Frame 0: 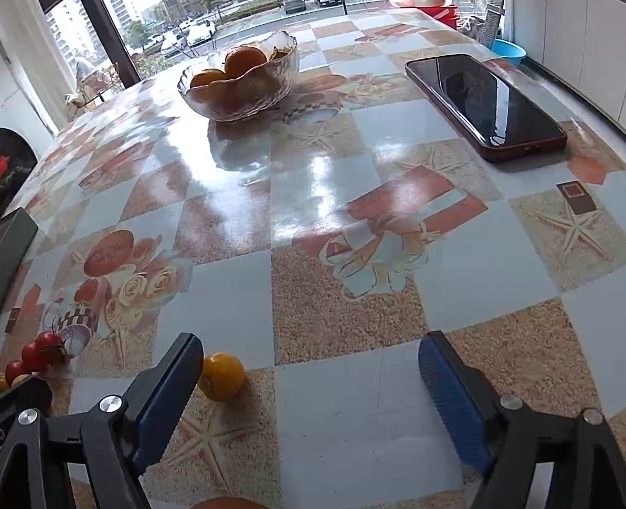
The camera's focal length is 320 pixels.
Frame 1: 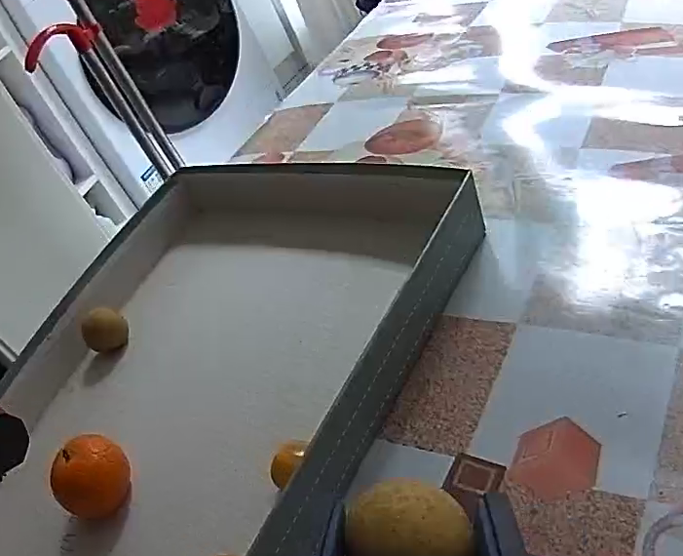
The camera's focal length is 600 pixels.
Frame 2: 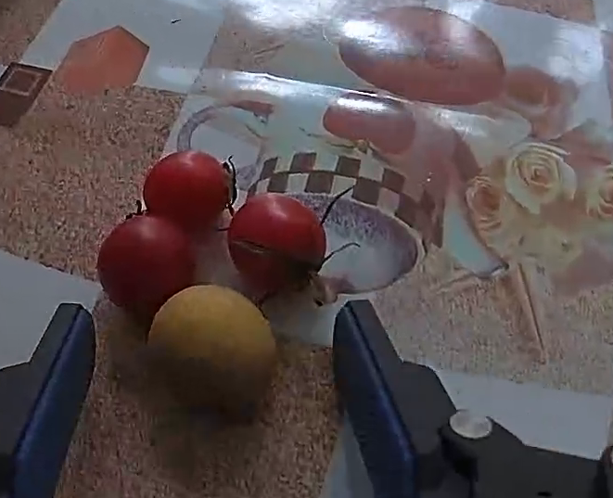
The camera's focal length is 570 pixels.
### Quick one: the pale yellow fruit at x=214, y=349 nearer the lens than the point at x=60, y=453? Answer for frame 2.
no

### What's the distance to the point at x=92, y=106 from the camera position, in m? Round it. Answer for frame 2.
Depth: 0.16 meters.

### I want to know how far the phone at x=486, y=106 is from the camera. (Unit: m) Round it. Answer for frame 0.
The camera is 0.19 meters from the phone at x=486, y=106.

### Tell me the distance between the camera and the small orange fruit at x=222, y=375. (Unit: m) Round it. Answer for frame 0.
It's roughly 0.12 meters from the lens.

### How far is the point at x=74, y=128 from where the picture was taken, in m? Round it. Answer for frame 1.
About 1.21 meters.

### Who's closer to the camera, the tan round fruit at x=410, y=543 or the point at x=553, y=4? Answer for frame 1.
Closer: the tan round fruit at x=410, y=543

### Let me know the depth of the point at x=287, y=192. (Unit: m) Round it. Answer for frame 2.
About 0.15 meters from the camera.

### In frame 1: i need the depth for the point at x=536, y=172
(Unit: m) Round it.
It's about 0.30 meters away.

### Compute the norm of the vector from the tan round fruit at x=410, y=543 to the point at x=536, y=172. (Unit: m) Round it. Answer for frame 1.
It's about 0.25 meters.

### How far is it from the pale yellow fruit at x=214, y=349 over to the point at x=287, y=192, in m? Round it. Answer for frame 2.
Close to 0.05 meters.

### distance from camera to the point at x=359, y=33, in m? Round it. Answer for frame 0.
It's roughly 0.37 meters from the lens.

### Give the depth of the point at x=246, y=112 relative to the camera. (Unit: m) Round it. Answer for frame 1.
1.61 meters from the camera.

